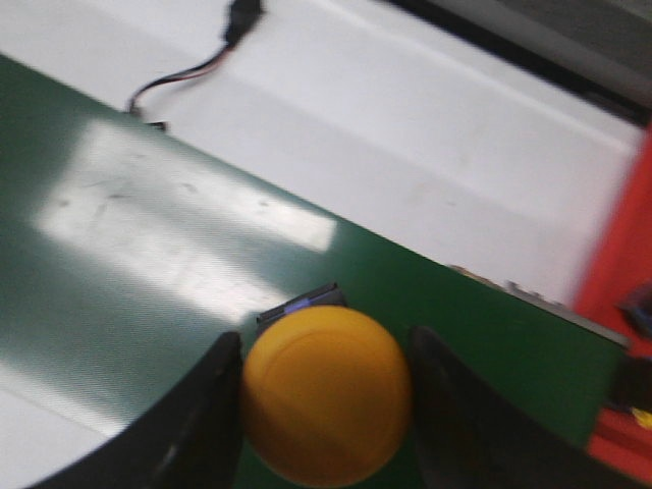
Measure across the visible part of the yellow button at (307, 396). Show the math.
Physical span ≈ 3.4 cm
Edges: (240, 396), (411, 396)
Span in the image = 411 − 240 = 171 px
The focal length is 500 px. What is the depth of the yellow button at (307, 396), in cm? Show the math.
Distance from the camera = focal length × physical span / span in the image = 500 × 3.4 / 171 = 9.9 cm
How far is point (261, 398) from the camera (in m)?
0.101
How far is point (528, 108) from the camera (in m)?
0.370
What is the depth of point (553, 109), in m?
0.371
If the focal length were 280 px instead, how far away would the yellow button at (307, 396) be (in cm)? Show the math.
Distance from the camera = focal length × physical span / span in the image = 280 × 3.4 / 171 = 5.6 cm
